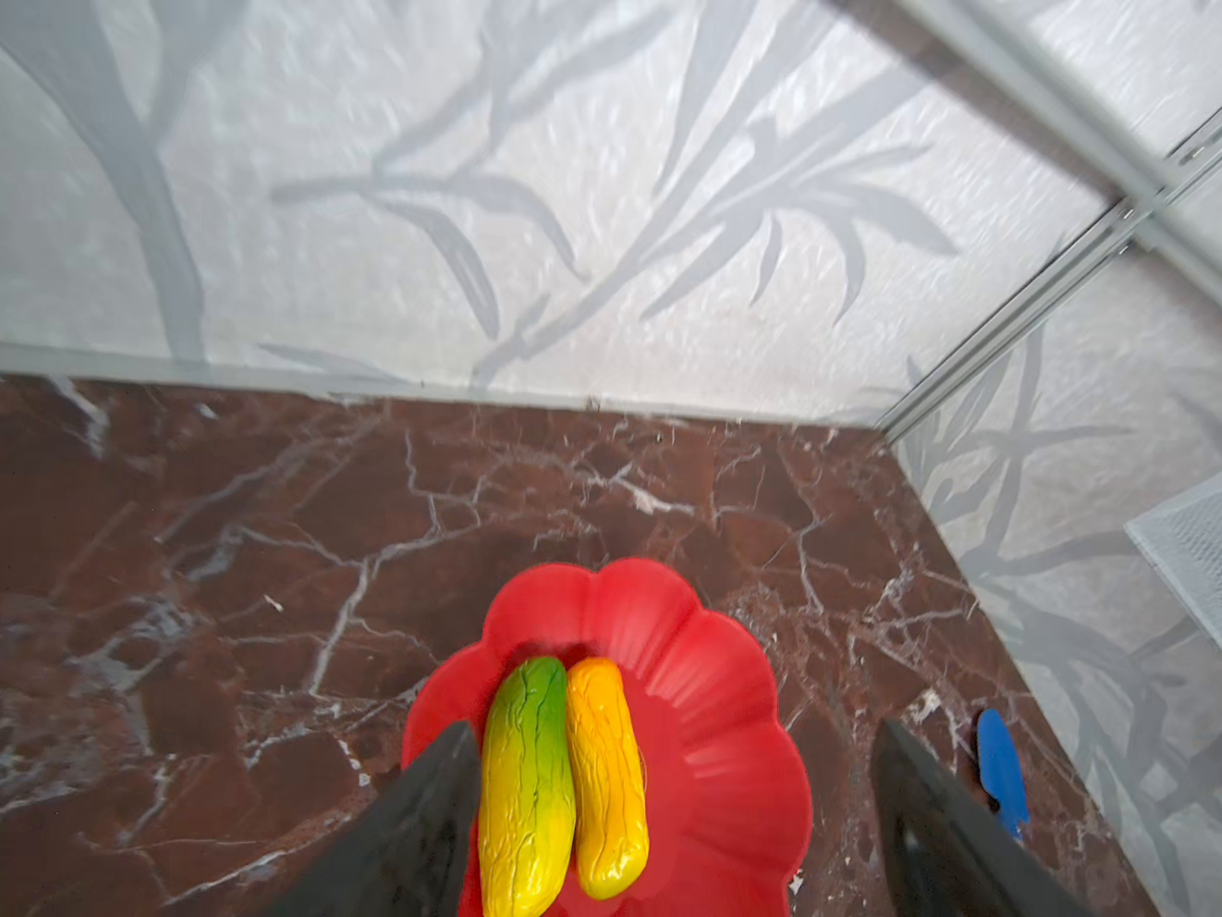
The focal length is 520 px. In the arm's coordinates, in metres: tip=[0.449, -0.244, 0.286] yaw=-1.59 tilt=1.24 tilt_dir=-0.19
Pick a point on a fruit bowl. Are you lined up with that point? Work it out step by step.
Fruit bowl: pixel (730, 813)
Going straight down, the gripper lands at: (442, 887)
Gap right in the image ≈ 0.171 m
Gap up in the image ≈ 0.040 m
Image right, in the arm's axes = (cos(yaw), sin(yaw)) = (cos(-1.59), sin(-1.59)) = (-0.019, -1.000)
Image up, in the arm's axes = (-sin(yaw), cos(yaw)) = (1.000, -0.019)
Move = gap right × image right + gap up × image up = 0.171 × (-0.019, -1.000) + 0.040 × (1.000, -0.019) = (0.037, -0.172) m
New position = tip + move = (0.449, -0.244) + (0.037, -0.172) = (0.486, -0.416) m
Distance to move = √(0.037² + (-0.172)²) = 0.176 m
Lined up (within 0.02 m)? 0.176 ≥ 0.02, so no
